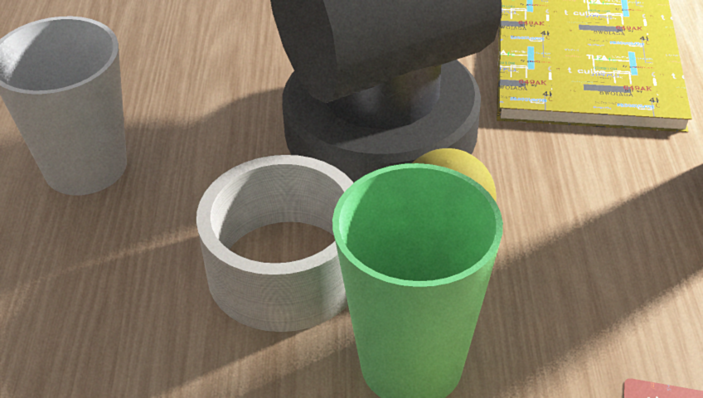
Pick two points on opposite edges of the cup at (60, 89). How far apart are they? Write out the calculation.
True size ≈ 10.9 cm
Opposite edges: (55, 17), (68, 194)
Size in pixels = √((68 - 55)² + (194 - 17)²) = 177 px
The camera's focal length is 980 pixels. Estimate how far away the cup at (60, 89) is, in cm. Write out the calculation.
Distance from the camera = focal length · true size / size in pixels = 980 · 10.9 / 177 = 60.4 cm
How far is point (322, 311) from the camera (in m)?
0.53
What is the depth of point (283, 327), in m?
0.53
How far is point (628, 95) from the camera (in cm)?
65.6
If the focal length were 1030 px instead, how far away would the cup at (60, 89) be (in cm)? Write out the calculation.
Distance from the camera = focal length · true size / size in pixels = 1030 · 10.9 / 177 = 63.4 cm
